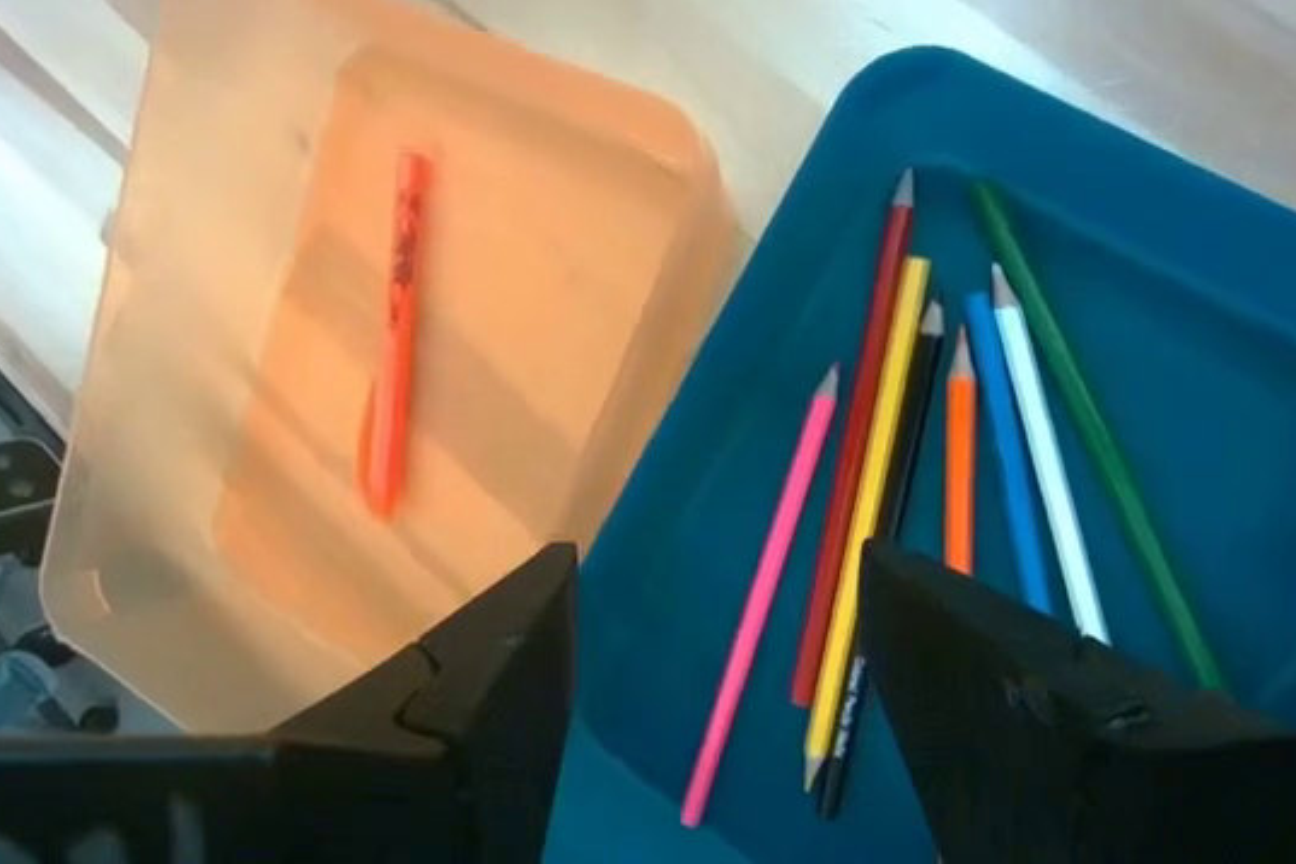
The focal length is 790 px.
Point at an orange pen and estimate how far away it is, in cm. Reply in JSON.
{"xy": [387, 413], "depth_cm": 30.4}
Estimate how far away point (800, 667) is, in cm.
25.8
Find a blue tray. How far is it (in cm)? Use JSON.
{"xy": [1234, 312], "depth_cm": 20.8}
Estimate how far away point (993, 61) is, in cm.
22.3
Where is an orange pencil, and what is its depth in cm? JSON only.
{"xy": [961, 372], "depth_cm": 22.9}
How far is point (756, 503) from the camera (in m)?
0.26
